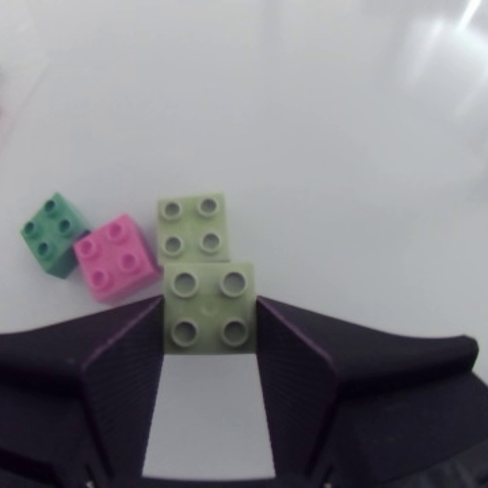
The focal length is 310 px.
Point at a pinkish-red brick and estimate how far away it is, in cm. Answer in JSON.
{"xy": [118, 255], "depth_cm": 13.1}
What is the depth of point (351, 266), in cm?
13.8
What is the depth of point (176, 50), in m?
0.202
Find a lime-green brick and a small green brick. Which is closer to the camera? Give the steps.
Lime-green brick: at (210, 301), depth ≈ 10.1 cm
Small green brick: at (56, 232), depth ≈ 13.9 cm
Compare the depths: 10.1 < 13.9
Answer: lime-green brick
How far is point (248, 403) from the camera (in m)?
0.121
